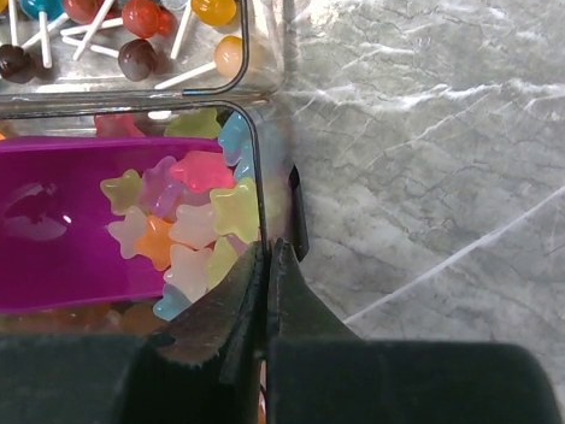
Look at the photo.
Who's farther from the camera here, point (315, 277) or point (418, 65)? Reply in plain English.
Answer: Point (315, 277) is the farther one.
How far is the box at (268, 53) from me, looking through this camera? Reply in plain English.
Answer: The camera is 16.8 centimetres from the box at (268, 53).
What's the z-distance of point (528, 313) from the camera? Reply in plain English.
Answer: 18.0 centimetres from the camera.
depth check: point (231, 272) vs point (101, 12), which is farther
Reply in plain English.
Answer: The farther one is point (101, 12).
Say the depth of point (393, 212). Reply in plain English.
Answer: Somewhere near 18.0 centimetres.
